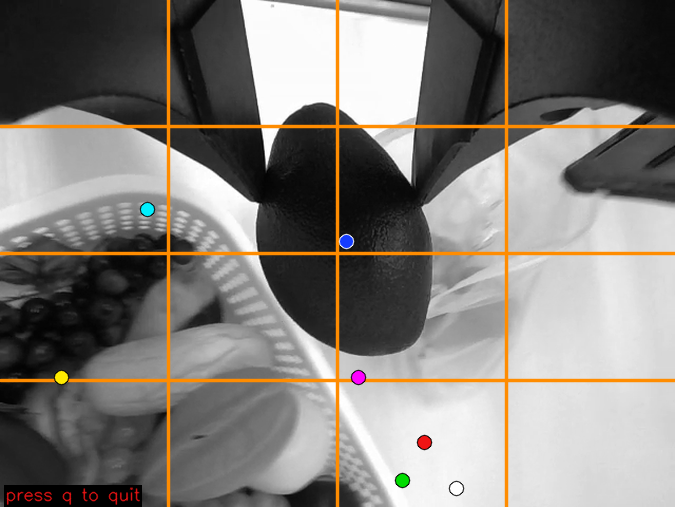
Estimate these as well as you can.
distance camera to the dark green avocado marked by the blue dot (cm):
12.1
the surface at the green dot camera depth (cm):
39.8
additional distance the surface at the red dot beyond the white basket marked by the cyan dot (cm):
15.2
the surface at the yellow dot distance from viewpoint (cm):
27.3
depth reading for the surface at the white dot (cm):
42.4
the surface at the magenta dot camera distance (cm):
38.7
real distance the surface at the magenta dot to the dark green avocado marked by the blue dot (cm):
29.4
